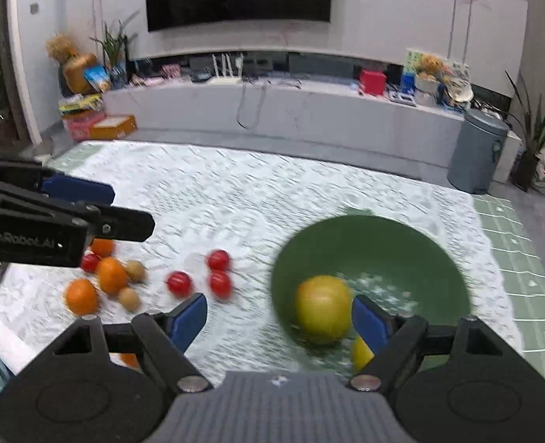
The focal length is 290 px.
How far does the spot at pixel 219,417 lie from the point of view of this shot?
A) 4.2 centimetres
B) 0.5 centimetres
C) 2.1 centimetres
D) 1.1 centimetres

A) 4.2 centimetres

How far is the spot at pixel 308,68 to the spot at pixel 95,146?
A) 140.1 centimetres
B) 206.4 centimetres

A) 140.1 centimetres

whats closer to the camera the spot at pixel 107,94 or the spot at pixel 370,125
A) the spot at pixel 107,94
B) the spot at pixel 370,125

B) the spot at pixel 370,125

I'd like the distance from the camera to the spot at pixel 167,263.
A) 55.4 centimetres
B) 37.7 centimetres

B) 37.7 centimetres

i need the depth for the spot at pixel 95,146
A) 71.6 centimetres
B) 110.3 centimetres

A) 71.6 centimetres

Judging by depth only, is the spot at pixel 167,197 nearer to the viewer than the spot at pixel 308,68?
A) No
B) Yes

B) Yes

